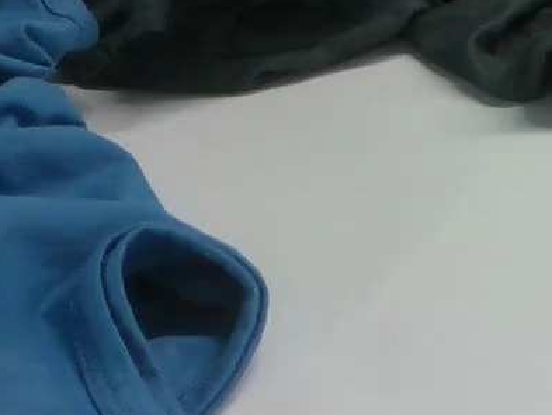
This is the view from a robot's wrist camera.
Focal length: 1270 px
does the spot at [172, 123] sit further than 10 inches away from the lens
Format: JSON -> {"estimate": true}
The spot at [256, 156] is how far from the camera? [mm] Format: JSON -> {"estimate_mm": 474}
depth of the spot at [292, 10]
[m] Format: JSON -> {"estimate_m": 0.512}
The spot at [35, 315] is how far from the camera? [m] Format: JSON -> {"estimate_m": 0.365}
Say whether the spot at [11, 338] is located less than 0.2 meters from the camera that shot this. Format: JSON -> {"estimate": false}
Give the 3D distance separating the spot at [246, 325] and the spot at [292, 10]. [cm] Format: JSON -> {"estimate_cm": 18.5}
